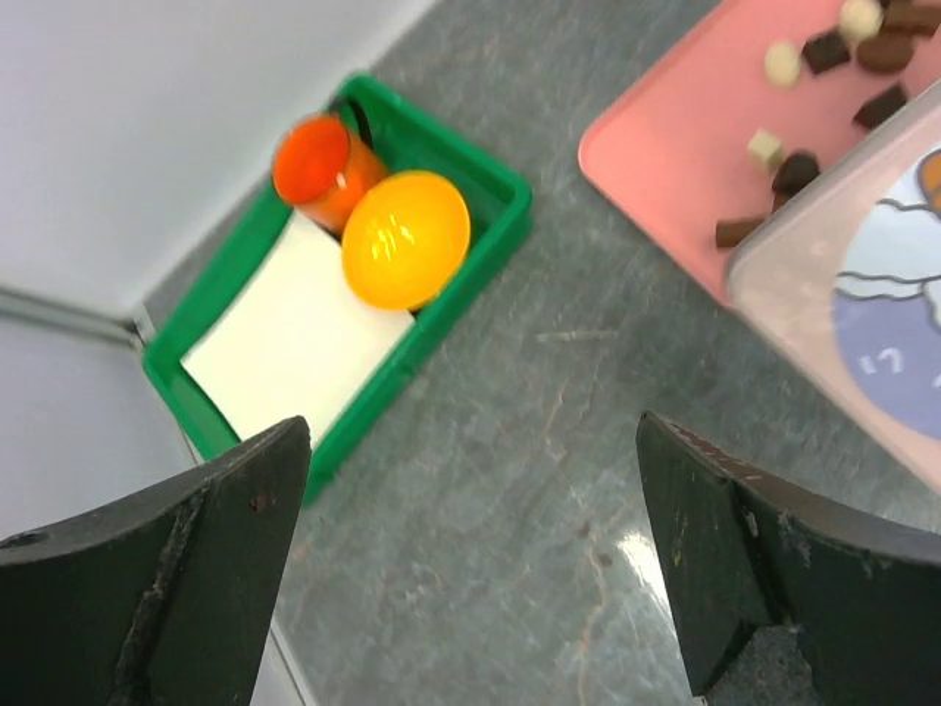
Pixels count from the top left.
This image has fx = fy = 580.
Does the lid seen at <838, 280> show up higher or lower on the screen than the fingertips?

higher

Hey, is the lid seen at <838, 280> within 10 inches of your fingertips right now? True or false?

true

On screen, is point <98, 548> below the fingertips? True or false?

true

